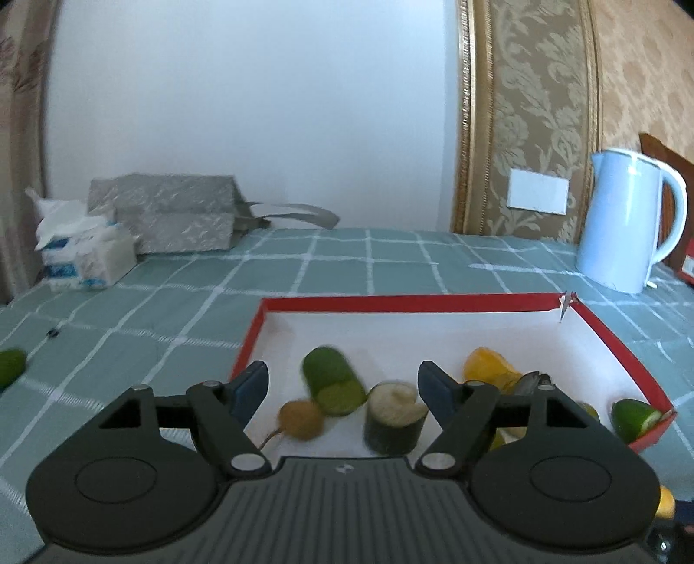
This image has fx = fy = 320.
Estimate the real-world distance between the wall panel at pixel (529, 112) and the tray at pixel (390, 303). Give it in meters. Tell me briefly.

0.618 meters

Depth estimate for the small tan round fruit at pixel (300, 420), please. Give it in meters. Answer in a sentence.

The small tan round fruit at pixel (300, 420) sits about 0.174 meters away.

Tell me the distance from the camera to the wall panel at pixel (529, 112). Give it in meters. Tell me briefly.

0.561 meters from the camera.

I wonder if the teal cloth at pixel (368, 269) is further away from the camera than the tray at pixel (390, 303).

Yes.

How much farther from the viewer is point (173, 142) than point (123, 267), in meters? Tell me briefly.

About 0.280 meters.

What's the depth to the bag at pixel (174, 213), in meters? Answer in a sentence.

I'd estimate 0.455 meters.

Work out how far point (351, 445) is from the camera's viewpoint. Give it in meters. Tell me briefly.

Around 0.179 meters.

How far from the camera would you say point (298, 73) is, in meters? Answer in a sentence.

I'd say 0.619 meters.

